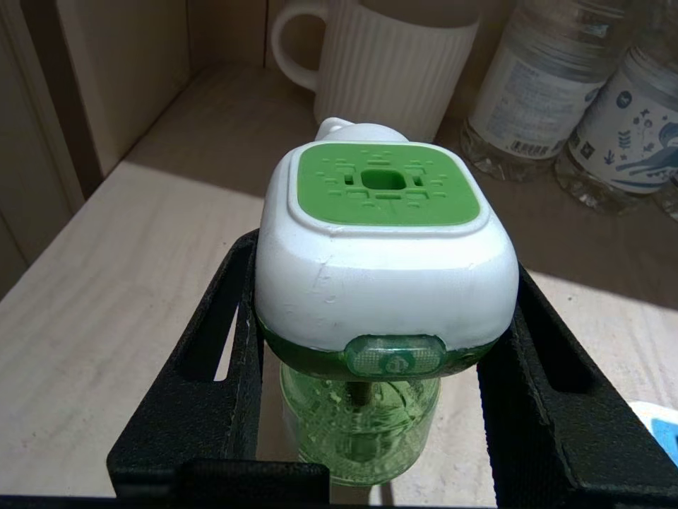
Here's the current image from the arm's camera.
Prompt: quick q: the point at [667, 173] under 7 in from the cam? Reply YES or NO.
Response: NO

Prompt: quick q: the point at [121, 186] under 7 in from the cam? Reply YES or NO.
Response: NO

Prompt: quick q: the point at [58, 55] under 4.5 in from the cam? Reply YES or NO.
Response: NO

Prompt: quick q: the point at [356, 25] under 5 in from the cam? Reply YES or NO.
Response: NO

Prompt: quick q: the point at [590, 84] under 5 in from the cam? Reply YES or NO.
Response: NO

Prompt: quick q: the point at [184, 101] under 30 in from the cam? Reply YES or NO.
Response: YES

